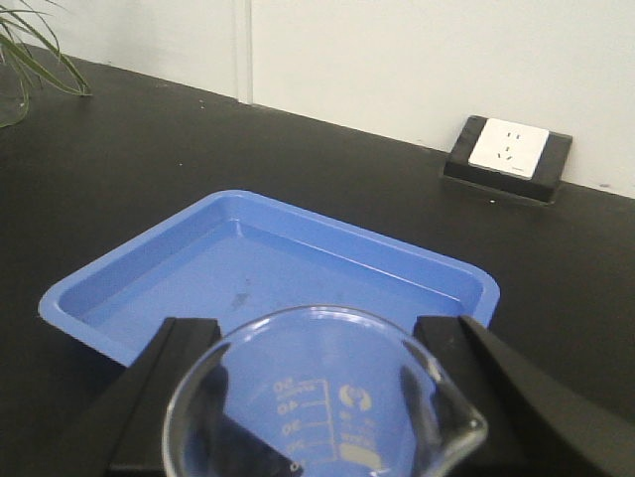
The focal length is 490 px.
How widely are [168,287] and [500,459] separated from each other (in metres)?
0.422

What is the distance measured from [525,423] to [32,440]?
0.350m

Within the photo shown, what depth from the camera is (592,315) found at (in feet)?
1.540

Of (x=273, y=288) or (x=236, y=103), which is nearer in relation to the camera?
(x=273, y=288)

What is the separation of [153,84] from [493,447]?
1.057 meters

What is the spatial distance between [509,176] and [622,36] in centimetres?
21.5

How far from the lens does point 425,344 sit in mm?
104

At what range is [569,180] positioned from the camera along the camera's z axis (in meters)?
0.719

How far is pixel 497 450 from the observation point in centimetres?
7.8

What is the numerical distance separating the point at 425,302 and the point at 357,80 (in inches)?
18.77

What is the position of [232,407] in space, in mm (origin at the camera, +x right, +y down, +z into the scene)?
(-17, 38, 101)

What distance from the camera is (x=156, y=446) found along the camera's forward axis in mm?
75

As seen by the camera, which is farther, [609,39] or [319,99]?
[319,99]

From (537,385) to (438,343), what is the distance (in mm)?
23

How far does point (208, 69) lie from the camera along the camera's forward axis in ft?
3.213

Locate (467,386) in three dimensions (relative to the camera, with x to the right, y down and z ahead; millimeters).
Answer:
(28, 30, 92)

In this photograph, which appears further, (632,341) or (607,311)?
(607,311)

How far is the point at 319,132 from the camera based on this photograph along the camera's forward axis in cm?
83.4

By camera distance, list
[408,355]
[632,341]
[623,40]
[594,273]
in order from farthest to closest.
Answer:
[623,40] → [594,273] → [632,341] → [408,355]

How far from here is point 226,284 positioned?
1.550 feet

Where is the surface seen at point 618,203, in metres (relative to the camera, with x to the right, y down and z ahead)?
(0.409, -0.029, 0.670)

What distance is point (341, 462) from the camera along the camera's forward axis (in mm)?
113

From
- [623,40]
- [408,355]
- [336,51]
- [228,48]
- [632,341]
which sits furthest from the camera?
[228,48]
